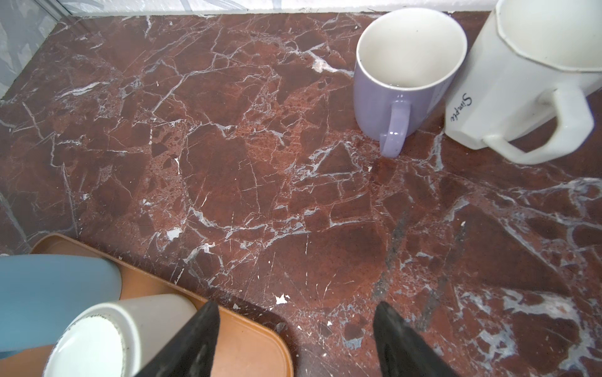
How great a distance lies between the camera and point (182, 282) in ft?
0.808

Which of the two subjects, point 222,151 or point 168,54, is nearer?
point 222,151

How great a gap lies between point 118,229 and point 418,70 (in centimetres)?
41.6

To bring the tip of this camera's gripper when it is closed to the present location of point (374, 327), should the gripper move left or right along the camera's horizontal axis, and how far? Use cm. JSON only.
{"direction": "right", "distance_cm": 3.7}

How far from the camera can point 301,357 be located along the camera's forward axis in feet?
0.656

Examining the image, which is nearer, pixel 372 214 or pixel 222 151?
pixel 372 214

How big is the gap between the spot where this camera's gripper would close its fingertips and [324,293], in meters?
0.132

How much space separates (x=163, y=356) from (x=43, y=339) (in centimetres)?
21.3

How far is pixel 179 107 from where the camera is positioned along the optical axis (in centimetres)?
33.8

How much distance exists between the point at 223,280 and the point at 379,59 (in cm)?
28.3

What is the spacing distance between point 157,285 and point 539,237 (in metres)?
0.391

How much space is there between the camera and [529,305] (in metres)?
0.180

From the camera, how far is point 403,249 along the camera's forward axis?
212 mm

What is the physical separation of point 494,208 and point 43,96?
75.9cm

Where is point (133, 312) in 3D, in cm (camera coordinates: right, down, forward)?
(-12.8, 9.1, 16.9)

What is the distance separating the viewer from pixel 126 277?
0.258 metres

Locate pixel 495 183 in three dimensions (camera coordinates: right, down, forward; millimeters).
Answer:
(206, -6, 214)

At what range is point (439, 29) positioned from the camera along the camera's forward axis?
0.625ft

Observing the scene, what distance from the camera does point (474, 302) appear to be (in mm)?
188

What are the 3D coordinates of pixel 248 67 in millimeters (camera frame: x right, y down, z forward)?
(-70, -182, 335)

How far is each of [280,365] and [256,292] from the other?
0.065 m

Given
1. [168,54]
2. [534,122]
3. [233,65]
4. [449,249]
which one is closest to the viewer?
[534,122]

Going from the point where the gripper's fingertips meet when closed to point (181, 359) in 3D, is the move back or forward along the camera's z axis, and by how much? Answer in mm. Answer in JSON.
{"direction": "back", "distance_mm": 31}

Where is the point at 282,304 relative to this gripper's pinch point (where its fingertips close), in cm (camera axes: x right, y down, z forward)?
(-1.0, 5.9, 12.4)

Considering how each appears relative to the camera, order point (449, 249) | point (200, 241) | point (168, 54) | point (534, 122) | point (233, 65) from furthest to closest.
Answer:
point (168, 54) > point (233, 65) > point (200, 241) > point (449, 249) > point (534, 122)

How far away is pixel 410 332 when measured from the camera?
0.072 meters
